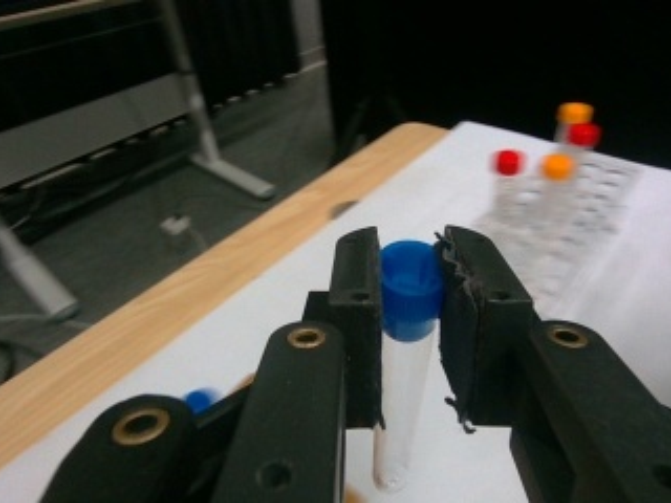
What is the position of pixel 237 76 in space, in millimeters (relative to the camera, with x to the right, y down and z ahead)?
(-493, -893, 2358)

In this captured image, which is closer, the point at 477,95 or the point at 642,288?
the point at 642,288

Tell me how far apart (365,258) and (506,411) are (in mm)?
36

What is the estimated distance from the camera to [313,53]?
2.744 m

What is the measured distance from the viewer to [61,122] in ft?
4.896

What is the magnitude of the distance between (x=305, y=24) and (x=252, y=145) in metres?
1.031

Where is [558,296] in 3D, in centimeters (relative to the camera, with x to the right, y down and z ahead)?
(19.1, 3.8, 37.6)

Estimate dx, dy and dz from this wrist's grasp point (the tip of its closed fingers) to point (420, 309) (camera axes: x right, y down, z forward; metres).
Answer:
(-0.001, 0.004, -0.024)

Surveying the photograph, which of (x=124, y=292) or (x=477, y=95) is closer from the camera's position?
(x=477, y=95)

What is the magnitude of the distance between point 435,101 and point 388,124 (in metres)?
0.247

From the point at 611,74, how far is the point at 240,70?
6.183 feet

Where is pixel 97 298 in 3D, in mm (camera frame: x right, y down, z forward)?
(-688, 137, 1367)

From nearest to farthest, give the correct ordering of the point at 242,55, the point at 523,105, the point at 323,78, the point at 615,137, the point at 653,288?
the point at 653,288
the point at 615,137
the point at 523,105
the point at 242,55
the point at 323,78

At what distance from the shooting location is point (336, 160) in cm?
163.2

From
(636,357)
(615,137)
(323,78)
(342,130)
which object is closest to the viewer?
(636,357)

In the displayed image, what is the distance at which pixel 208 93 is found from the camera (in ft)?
7.466

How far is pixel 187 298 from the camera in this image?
0.452 meters

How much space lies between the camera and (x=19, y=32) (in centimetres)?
158.9

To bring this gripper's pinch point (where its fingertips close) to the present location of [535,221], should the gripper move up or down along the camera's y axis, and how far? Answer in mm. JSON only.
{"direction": "up", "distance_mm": 31}

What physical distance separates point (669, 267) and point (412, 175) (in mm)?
284

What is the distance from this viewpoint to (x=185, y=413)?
0.060 metres

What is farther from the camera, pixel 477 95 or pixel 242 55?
pixel 242 55

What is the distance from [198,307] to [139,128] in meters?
1.446

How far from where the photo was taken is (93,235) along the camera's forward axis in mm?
1622

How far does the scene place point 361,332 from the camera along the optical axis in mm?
73

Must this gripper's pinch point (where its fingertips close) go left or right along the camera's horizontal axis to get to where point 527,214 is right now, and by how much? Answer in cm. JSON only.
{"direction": "right", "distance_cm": 13.6}

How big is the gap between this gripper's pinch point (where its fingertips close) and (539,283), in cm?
28.0
